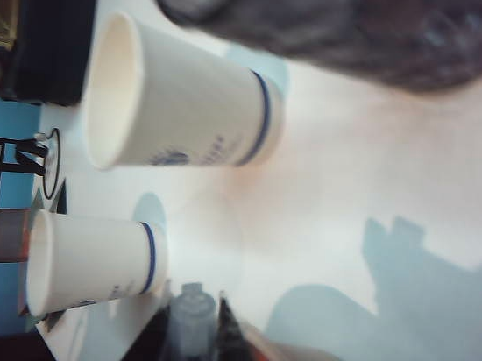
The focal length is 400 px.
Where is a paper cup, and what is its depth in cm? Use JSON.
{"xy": [167, 102], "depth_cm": 16.4}
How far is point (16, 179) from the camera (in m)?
2.555
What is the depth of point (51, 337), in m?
0.574
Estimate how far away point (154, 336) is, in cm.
8.1
